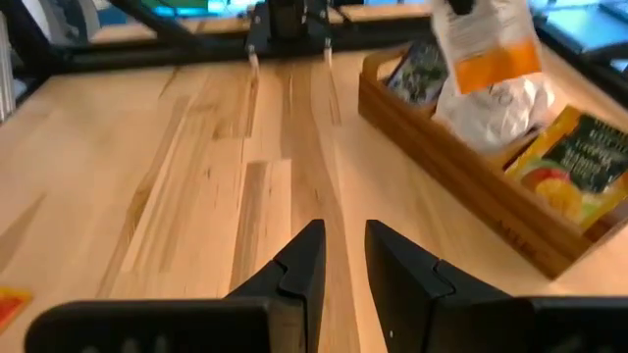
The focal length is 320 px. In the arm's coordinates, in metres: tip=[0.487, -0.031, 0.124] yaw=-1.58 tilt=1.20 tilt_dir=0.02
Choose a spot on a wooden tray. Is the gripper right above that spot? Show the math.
Wooden tray: pixel (546, 238)
Going straight down, the gripper lands: below the image
Error right in the image ≈ 0.132 m
Error up in the image ≈ 0.060 m
Image right, in the arm's axes = (cos(yaw), sin(yaw)) = (cos(-1.58), sin(-1.58)) = (-0.009, -1.000)
Image up, in the arm's axes = (-sin(yaw), cos(yaw)) = (1.000, -0.009)
Move = error right · image right + error up · image up = 0.132 · (-0.009, -1.000) + 0.060 · (1.000, -0.009) = (0.059, -0.133) m
Goal = tip + move = (0.487, -0.031) + (0.059, -0.133) = (0.546, -0.164) m
Length of the move = √(0.059² + (-0.133)²) = 0.145 m
Lined up (within 0.02 m)? 0.145 ≥ 0.02, so no
